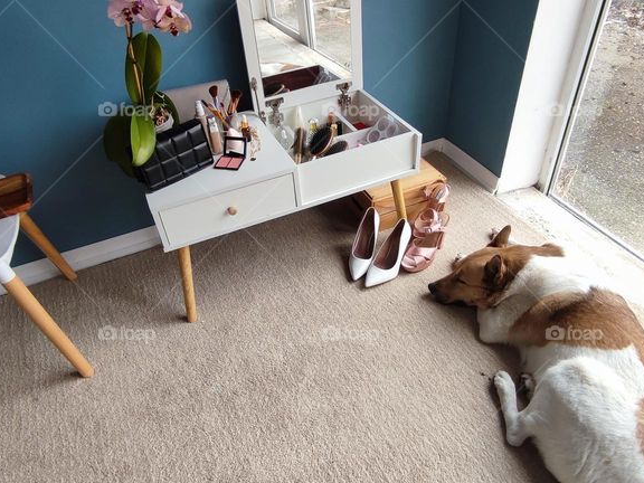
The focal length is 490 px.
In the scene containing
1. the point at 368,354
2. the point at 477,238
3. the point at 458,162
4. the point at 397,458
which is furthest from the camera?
the point at 458,162

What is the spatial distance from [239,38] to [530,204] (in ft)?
4.45

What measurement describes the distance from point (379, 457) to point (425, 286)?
0.64 m

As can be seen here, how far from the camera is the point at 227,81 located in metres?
1.69

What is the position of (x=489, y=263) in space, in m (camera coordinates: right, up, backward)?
(0.49, -0.06, -1.42)

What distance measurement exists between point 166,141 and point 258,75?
48cm

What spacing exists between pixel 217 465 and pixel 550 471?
830 millimetres

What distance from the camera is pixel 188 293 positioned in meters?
1.58

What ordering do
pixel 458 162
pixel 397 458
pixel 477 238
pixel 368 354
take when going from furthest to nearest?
pixel 458 162 → pixel 477 238 → pixel 368 354 → pixel 397 458

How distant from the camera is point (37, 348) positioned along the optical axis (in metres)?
1.59

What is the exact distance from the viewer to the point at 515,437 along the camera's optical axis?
1.26 metres

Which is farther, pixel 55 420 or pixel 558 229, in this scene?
pixel 558 229

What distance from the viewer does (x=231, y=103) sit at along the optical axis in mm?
1584

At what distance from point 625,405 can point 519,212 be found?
1080mm

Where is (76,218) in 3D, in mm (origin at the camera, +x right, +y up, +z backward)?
(-872, 82, -1755)

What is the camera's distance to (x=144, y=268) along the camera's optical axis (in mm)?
1856

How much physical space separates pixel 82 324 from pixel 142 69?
0.87 meters

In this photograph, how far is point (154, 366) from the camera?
1517 millimetres

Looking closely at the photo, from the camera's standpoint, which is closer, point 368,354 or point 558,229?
point 368,354

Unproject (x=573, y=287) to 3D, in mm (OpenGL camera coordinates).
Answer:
(696, -128, -1346)

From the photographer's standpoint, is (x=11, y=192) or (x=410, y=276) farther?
(x=410, y=276)

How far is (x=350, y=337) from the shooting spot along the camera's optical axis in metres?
1.56

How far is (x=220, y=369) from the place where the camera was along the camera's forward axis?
150 centimetres
